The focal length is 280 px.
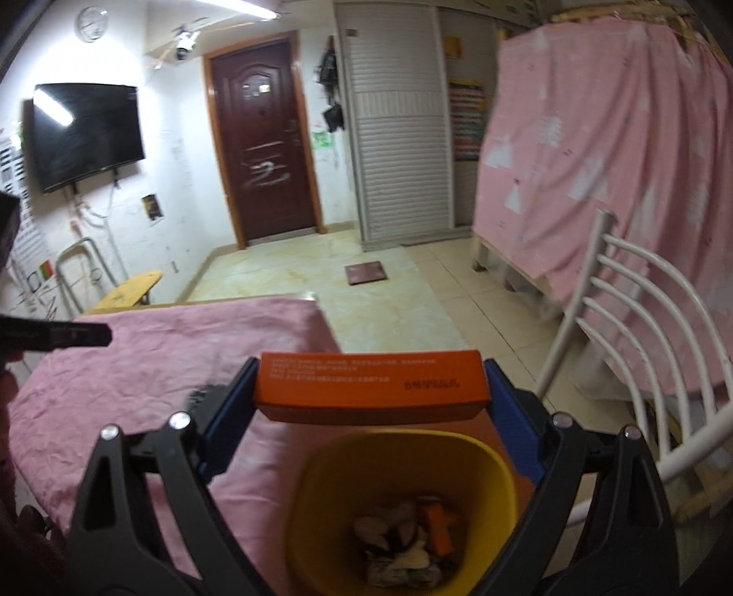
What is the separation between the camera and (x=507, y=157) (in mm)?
1244

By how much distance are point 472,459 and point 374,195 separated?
78.35 inches

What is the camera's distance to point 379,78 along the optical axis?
1.548 metres

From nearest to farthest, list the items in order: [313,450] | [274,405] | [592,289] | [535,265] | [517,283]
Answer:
[274,405] → [313,450] → [592,289] → [535,265] → [517,283]

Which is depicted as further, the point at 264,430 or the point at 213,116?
the point at 213,116

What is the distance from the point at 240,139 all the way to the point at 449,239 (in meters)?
2.123

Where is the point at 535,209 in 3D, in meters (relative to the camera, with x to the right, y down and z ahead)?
(0.804, -0.419, 1.132)

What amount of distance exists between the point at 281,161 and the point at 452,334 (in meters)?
2.143

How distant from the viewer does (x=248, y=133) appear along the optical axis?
2.144 metres

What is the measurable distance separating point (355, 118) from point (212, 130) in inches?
55.37

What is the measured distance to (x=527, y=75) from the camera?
93.9cm

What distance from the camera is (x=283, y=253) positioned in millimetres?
2422

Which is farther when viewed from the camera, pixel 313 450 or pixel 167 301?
pixel 167 301

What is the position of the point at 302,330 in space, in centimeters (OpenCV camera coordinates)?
(-6.8, 3.4, 29.6)

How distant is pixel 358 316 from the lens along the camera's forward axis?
1.562 metres

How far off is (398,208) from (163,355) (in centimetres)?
204.1

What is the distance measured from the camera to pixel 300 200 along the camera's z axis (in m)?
2.577

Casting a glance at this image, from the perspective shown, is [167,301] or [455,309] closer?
[455,309]

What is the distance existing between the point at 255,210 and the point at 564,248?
8.402 ft

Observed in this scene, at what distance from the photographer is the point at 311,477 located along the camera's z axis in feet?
0.828

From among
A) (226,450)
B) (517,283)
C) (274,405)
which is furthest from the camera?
(517,283)

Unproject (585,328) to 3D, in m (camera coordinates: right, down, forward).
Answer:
(0.342, 0.051, 0.344)

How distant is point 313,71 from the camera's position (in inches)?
73.58
